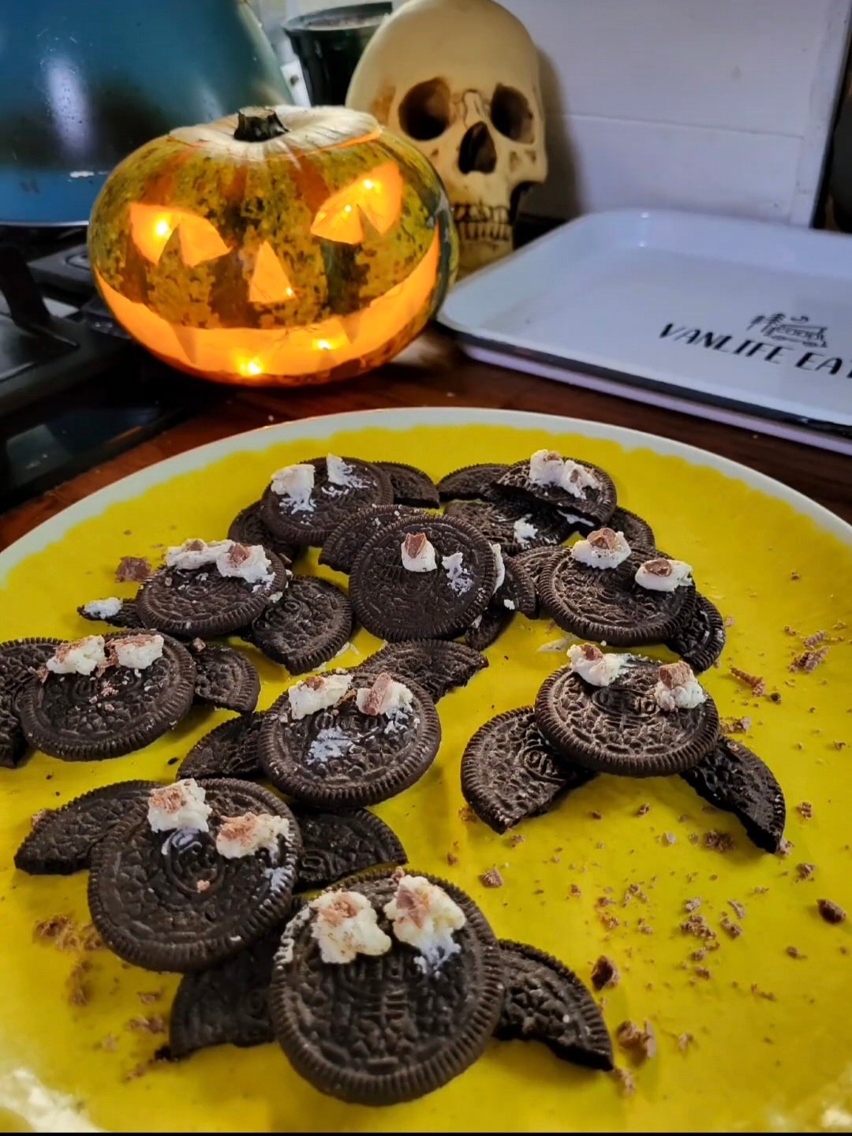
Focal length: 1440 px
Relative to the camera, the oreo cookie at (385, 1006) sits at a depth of 28.1 centimeters.
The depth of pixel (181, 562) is 36.9 centimeters.
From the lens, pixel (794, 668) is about 34.4 centimeters away.
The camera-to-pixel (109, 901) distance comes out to 29.9 centimeters.
